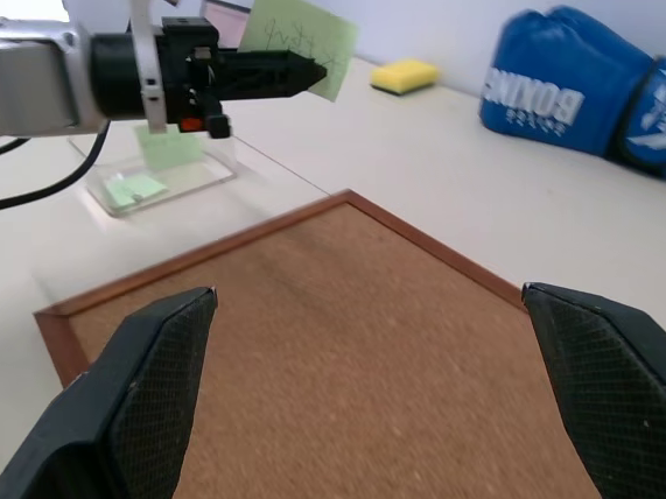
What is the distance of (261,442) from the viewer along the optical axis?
247mm

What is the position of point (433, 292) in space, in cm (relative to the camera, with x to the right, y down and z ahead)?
(7.7, 3.3, 35.4)

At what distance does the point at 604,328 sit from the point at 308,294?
0.281 m

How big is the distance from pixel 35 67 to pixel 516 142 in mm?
552

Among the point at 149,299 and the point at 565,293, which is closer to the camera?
the point at 565,293

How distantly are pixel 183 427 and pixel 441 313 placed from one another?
0.276m

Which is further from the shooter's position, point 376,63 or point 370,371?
point 376,63

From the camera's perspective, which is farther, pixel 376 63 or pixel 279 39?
pixel 376 63

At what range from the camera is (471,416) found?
0.862ft

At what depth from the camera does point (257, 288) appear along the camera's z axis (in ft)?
1.156

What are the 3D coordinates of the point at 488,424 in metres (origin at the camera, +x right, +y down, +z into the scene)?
(0.088, 0.099, 0.259)

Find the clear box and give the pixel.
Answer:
(156,177)

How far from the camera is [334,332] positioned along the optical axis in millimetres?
316

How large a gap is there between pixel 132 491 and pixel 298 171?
1.629 feet

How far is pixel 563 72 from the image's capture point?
0.581 meters

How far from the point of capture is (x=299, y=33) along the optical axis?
0.308 metres

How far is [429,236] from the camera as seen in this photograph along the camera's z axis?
0.413 m

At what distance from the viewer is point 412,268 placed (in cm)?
37.7
